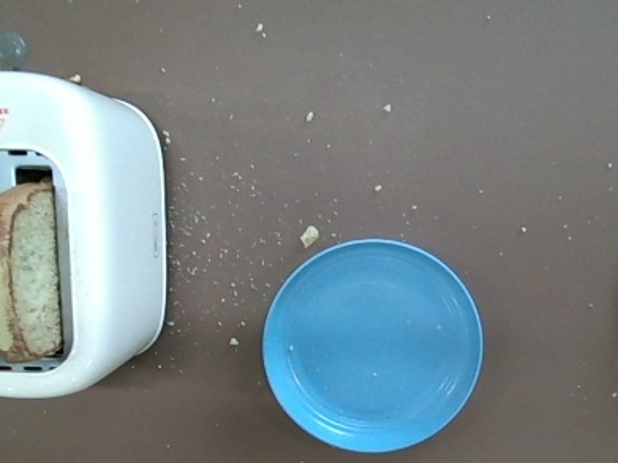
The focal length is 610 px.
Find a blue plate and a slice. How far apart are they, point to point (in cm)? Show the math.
Blue plate: pixel (373, 342), depth ≈ 56.9 cm
Slice: pixel (19, 269), depth ≈ 36.0 cm
Offset across the image ≈ 23.7 cm
Depth offset = 56.9 - 36.0 = 20.9 cm
Total distance = sqrt(offset across the image^2 + depth offset^2) = sqrt(23.7^2 + 20.9^2) = 31.6 cm
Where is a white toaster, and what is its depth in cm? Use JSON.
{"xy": [2, 128], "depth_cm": 39.3}
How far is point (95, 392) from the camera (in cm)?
59.5
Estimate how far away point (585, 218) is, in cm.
54.5
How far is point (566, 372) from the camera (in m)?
0.573
